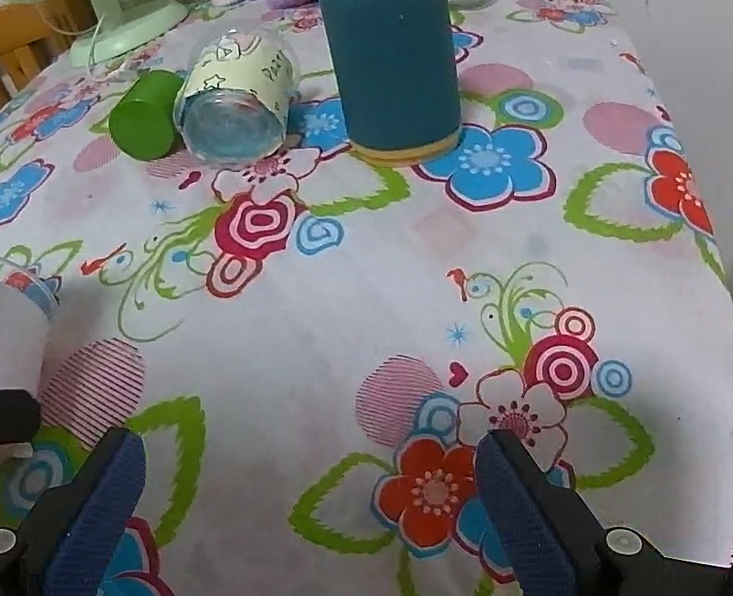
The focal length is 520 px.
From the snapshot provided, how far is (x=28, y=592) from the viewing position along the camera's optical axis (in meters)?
0.057

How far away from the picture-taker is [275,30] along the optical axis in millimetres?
466

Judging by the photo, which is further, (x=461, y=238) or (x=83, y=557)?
(x=461, y=238)

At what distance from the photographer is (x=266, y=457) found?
0.180 metres

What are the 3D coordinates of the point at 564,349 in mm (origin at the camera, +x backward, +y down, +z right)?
(-192, 20, 78)

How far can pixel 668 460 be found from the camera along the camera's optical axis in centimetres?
15.6

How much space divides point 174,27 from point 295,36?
221mm

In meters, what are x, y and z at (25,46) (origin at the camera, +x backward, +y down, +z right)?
(-0.662, -0.436, -0.568)

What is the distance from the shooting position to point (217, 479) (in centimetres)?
17.6

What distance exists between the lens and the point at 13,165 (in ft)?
1.257

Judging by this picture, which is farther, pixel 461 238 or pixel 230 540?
pixel 461 238

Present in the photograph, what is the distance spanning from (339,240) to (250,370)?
0.258 feet

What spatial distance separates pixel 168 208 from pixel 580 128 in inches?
10.04

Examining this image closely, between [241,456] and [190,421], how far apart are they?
0.093 feet

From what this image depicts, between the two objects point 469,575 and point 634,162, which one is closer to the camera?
point 469,575

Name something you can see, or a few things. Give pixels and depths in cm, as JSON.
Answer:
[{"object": "tall canister", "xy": [391, 61], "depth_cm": 23.4}, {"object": "tumbler", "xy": [240, 97], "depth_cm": 26.3}, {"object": "table", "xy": [607, 248], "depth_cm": 22.2}, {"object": "small cup", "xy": [143, 116], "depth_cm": 30.3}]

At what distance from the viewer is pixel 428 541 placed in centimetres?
15.3

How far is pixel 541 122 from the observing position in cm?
29.5
